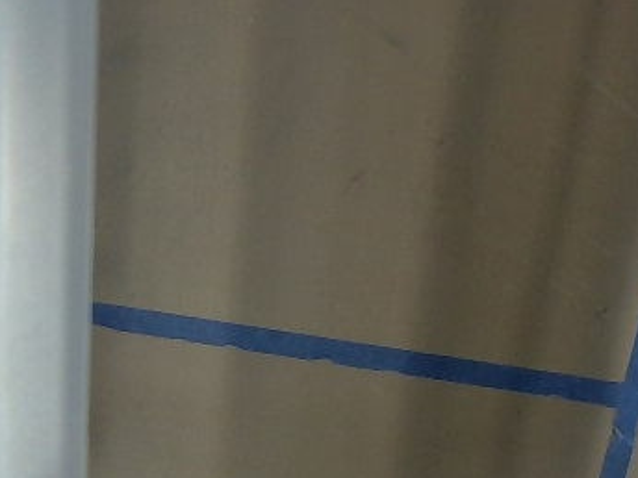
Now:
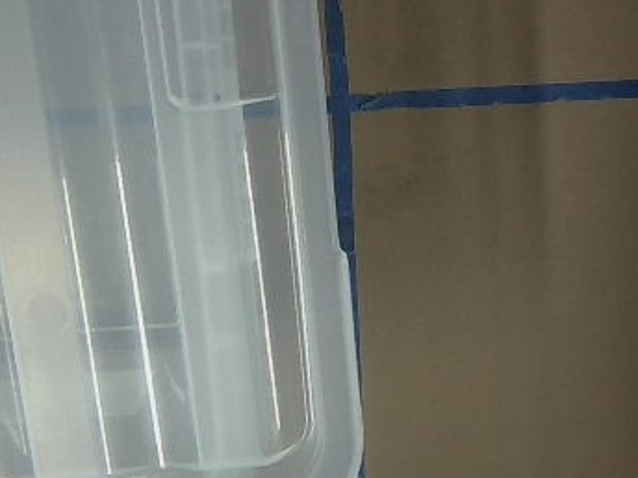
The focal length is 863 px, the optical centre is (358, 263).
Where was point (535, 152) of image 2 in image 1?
[276, 422]
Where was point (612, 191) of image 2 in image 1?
out of view
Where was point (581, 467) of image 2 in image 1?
out of view
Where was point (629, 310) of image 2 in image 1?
out of view
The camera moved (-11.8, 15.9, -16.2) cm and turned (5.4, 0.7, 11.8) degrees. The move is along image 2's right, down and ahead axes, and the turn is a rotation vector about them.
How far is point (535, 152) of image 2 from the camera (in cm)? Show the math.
Match in image 1: (276, 422)
Lens distortion: small
With the camera's turn undone = (276, 422) rotated by (-5.4, -0.7, -11.8) degrees = (307, 522)
Shift in y = 522 - 152 = 370 px
Pixels from centre = 522 - 263 = 259 px
Depth = (focal length · move down - pixels from centre · move ahead) / shift = (863 · 15.9 - 259 · (-16.2)) / 370 = (13721.7 - (-4195.8)) / 370 = 17917.5 / 370 = 48.4 cm
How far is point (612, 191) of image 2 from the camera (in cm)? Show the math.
Match in image 1: out of view, so can't triangulate
Depth ≈ 49.0 cm
